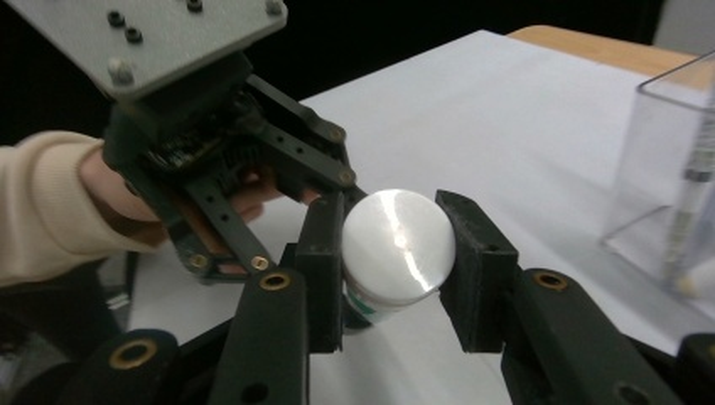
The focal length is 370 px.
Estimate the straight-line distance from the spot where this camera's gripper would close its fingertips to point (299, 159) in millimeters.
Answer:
63

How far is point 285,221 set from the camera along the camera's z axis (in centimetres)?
31.2

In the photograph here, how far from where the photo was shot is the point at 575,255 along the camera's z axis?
0.219 meters

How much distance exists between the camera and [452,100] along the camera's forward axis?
397 mm

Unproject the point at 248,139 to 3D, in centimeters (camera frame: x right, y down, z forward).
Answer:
(-4.6, -2.8, 15.8)

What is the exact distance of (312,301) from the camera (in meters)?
0.076

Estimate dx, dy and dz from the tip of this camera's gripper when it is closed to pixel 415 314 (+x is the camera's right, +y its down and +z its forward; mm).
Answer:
(27, 58, 105)

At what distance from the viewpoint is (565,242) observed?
0.229 metres

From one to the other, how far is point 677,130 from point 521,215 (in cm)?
11.2

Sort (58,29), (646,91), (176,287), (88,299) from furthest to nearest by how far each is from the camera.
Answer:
1. (88,299)
2. (176,287)
3. (646,91)
4. (58,29)

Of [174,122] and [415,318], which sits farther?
[415,318]

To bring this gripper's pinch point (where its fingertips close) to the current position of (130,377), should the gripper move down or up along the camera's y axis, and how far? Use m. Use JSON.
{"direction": "down", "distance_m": 0.016}

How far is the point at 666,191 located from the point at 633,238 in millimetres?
42

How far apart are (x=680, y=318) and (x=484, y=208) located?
122 millimetres

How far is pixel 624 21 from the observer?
1066mm

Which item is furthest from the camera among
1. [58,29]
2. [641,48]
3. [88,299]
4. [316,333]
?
[641,48]

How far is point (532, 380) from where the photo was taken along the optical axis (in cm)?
6.5

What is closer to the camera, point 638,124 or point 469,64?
point 638,124

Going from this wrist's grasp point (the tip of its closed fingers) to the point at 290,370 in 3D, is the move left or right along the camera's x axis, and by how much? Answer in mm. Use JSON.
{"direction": "left", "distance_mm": 18}

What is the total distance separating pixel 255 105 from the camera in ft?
0.532

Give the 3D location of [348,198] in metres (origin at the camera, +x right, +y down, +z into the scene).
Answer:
(-0.003, -0.002, 0.160)

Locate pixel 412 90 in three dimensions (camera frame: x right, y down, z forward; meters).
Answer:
(0.067, -0.135, 0.437)

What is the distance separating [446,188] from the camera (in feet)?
0.970

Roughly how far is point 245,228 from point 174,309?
6.59 inches

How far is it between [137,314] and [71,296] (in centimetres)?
8.3

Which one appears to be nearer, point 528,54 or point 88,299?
point 88,299

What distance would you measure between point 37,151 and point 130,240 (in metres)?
0.068
